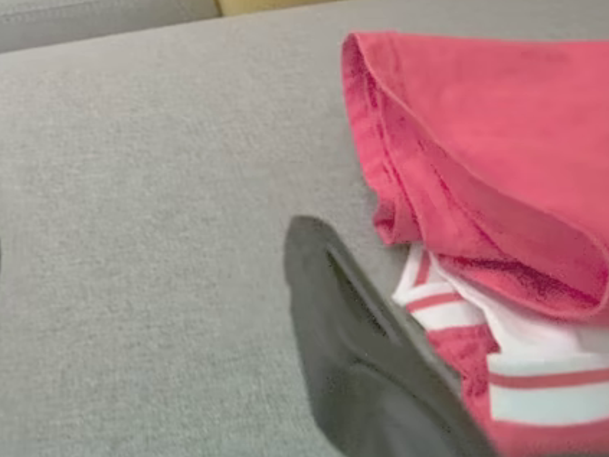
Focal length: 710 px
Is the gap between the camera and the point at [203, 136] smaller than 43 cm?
Yes

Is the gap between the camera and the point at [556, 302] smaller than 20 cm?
No

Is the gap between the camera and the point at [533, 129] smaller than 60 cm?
Yes

